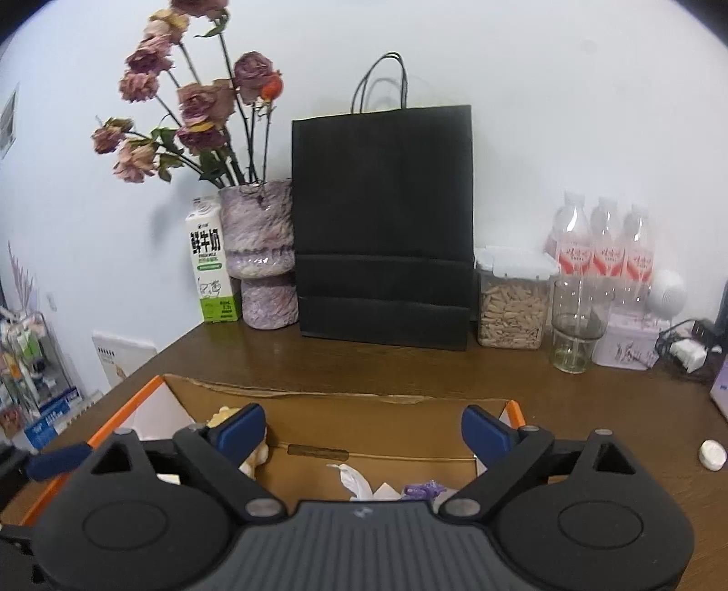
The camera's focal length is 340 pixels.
(1) Now find how far the box @ (x=341, y=404) is from the point at (x=427, y=192). Measure in meters. Format: JSON
Solution: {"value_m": 0.277}
(2) Estimate depth: the box @ (x=341, y=404). Measure in meters. Format: JSON
Solution: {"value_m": 0.270}
(3) Say how far the point at (x=648, y=370) is from the point at (x=396, y=366). Measure in meters. Format: JSON
Solution: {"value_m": 0.380}
(4) is the camera less than 0.18m away from the point at (x=427, y=192)
Format: JSON
Solution: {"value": false}
(5) Does the point at (x=398, y=491) appear deeper in the image than the point at (x=349, y=69)? Format: JSON
Solution: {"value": false}
(6) How much farther than the point at (x=421, y=178) is the point at (x=315, y=355) from the camera? Measure in meters. Format: JSON
Solution: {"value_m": 0.090}
(7) What's the depth to the point at (x=648, y=370)? Measure in meters. Format: JSON
Solution: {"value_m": 0.362}
